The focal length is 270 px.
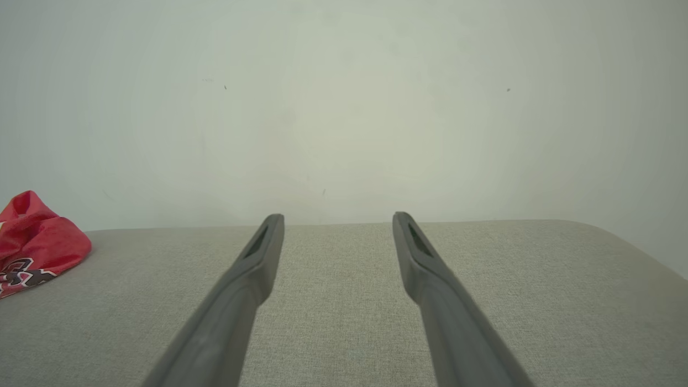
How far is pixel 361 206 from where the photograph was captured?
0.631 meters

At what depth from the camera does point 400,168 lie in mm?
593

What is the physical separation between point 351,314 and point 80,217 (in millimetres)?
885

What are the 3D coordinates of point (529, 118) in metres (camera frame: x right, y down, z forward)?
(0.368, -0.148, 0.531)

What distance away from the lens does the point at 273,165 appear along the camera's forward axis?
0.624 m

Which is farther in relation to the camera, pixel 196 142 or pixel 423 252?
pixel 196 142

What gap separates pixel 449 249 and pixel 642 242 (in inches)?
22.91

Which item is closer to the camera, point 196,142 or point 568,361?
point 568,361

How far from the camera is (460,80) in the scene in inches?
20.72

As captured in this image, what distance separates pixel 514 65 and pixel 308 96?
1.307 ft

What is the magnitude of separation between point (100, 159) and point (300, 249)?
636 mm

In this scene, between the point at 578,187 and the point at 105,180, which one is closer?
the point at 578,187

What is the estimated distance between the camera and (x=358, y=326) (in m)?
0.247

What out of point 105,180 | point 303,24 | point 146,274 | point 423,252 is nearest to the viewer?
point 423,252

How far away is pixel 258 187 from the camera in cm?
64.6

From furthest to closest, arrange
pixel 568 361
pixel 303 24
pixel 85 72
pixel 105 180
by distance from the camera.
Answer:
pixel 105 180 > pixel 85 72 > pixel 303 24 > pixel 568 361

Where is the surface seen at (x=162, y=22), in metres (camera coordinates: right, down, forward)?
(-0.365, -0.345, 0.556)

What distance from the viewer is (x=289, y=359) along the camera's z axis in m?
0.221

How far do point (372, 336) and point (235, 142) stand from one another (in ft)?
1.727

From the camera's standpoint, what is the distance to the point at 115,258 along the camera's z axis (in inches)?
15.80

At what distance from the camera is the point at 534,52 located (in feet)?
1.627

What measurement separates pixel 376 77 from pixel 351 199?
0.850 ft

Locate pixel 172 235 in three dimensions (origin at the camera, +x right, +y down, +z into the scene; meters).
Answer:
(-0.303, 0.074, 0.471)
